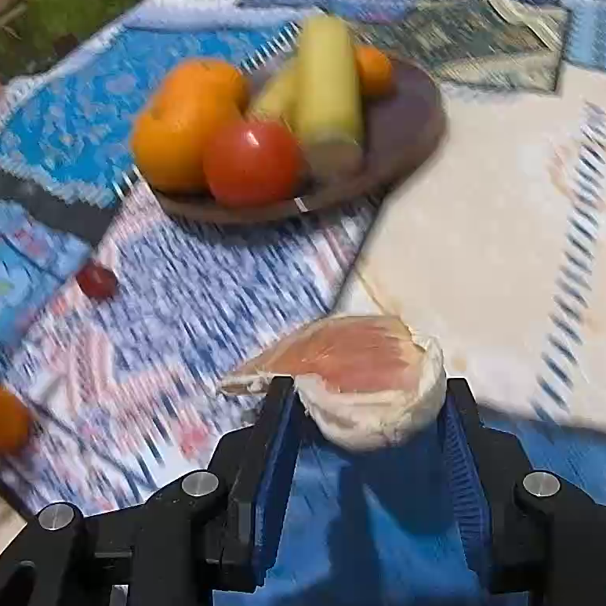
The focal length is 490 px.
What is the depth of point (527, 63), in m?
0.33
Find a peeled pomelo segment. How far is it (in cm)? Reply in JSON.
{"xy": [354, 398], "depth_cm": 11.8}
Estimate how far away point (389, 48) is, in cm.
39.7
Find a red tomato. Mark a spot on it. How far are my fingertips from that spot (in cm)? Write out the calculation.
Where the fingertips would meet: pixel (368, 409), depth ≈ 12.9 cm
Red tomato: pixel (254, 165), depth ≈ 21.9 cm
Ahead = object depth - fingertip depth = 21.9 - 12.9 = 9.0 cm
Right of the fingertips ≈ -5.2 cm
Down from the fingertips ≈ -8.8 cm
Straight-line distance = √(ahead² + right² + down²) = √(9.0² + (-5.2)² + (-8.8)²) = 13.6 cm
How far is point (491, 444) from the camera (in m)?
0.09
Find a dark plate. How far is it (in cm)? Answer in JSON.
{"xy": [407, 122], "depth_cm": 27.6}
